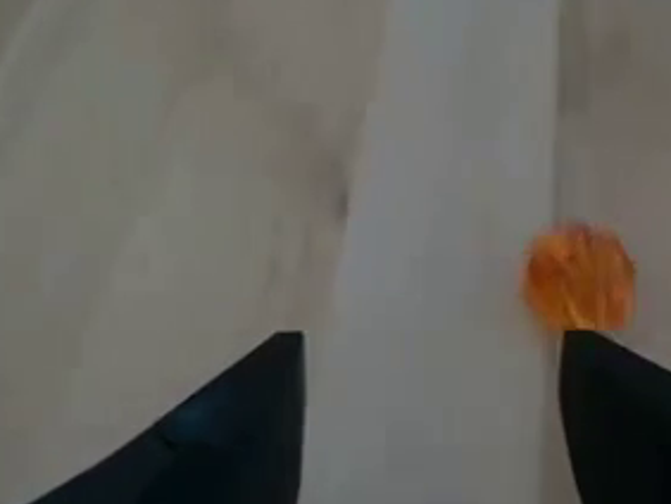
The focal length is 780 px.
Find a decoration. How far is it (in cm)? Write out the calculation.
Location: (579, 276)
Edges: (522, 278), (634, 278)
Span in pixels = 634 - 522 = 112 px
Actual span ≈ 2.4 cm
Distance from the camera = focal length × actual span / span in pixels = 780 × 2.4 / 112 = 16.7 cm
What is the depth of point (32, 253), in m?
0.163
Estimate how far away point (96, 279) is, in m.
0.160
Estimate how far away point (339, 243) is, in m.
0.169
